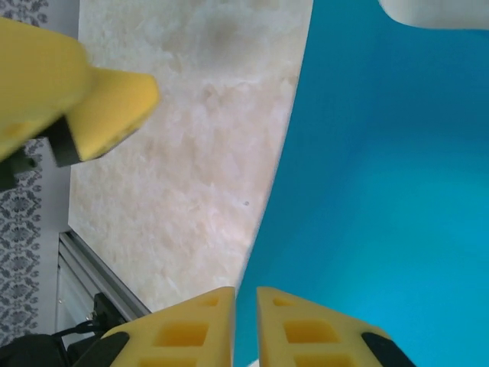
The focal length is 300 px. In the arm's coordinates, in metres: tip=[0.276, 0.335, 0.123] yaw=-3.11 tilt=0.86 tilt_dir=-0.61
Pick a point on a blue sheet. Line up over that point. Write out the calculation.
Blue sheet: pixel (374, 232)
Going straight down, the gripper lands at: (378, 248)
Offset right in the picture ≈ -0.003 m
Offset up in the picture ≈ 0.009 m
Picture right, in the arm's axes = (cos(yaw), sin(yaw)) = (cos(-3.11), sin(-3.11)) = (-1.000, -0.032)
Picture up, in the arm's axes = (-sin(yaw), cos(yaw)) = (0.032, -1.000)
Move = offset right × picture right + offset up × picture up = -0.003 × (-1.000, -0.032) + 0.009 × (0.032, -1.000) = (0.003, -0.009) m
Target = tip + move = (0.276, 0.335) + (0.003, -0.009) = (0.279, 0.326) m
Distance to move = √(0.003² + (-0.009)²) = 0.009 m
Lined up to begin with (within 0.02 m)? 0.009 < 0.02, so yes
